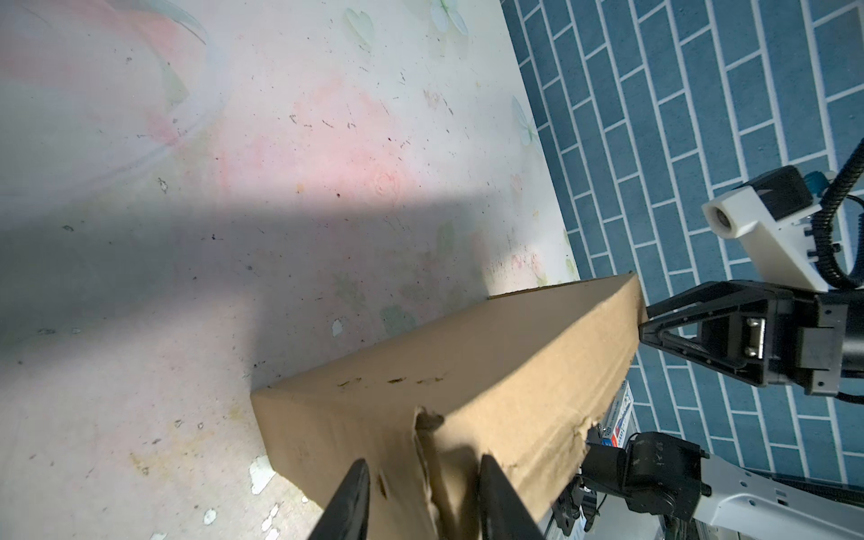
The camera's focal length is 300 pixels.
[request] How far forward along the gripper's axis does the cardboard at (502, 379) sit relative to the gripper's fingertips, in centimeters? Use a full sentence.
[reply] Along the tool axis, the cardboard at (502, 379) sits beyond the tool tip by 2.0 centimeters.
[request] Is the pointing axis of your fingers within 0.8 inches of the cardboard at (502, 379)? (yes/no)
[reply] no
